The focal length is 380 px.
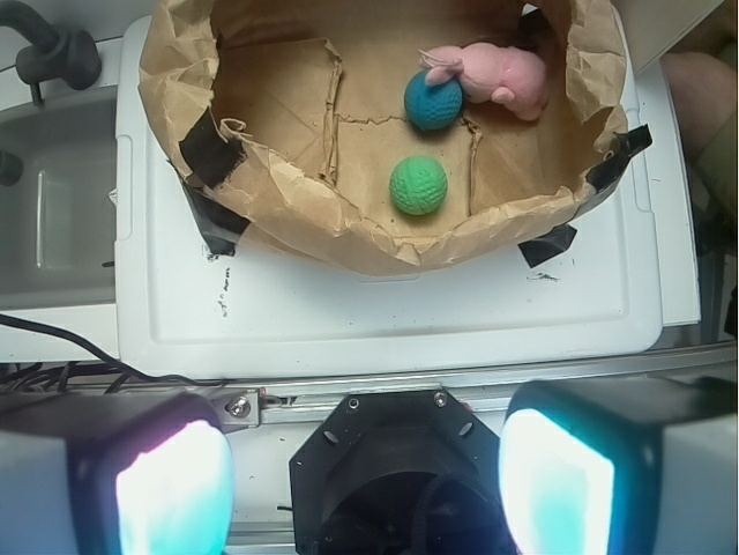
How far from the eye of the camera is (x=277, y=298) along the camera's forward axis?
282 mm

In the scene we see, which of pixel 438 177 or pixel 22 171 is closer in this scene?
pixel 438 177

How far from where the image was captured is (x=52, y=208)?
0.294 meters

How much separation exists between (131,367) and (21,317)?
0.107 metres

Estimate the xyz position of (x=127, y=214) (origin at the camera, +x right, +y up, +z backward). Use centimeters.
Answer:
(-17.2, 5.3, -28.6)

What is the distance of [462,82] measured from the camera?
0.833 feet

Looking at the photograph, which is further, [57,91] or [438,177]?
[57,91]

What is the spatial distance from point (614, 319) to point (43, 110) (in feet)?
1.624

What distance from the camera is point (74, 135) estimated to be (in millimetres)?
297

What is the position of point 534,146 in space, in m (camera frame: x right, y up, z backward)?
(0.139, 0.104, -0.283)

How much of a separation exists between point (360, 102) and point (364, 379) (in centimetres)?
21.0

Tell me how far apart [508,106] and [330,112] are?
0.128 meters

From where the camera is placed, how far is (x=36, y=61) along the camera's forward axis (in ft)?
0.888

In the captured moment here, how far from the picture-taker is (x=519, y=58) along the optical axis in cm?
24.3

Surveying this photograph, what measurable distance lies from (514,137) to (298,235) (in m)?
0.205

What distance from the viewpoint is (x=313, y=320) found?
28.1cm

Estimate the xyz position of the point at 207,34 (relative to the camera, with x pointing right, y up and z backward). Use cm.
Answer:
(-7.5, 13.0, -19.1)

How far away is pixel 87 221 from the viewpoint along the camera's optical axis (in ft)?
0.957

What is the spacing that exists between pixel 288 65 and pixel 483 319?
0.804 feet

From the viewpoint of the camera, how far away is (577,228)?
281 mm
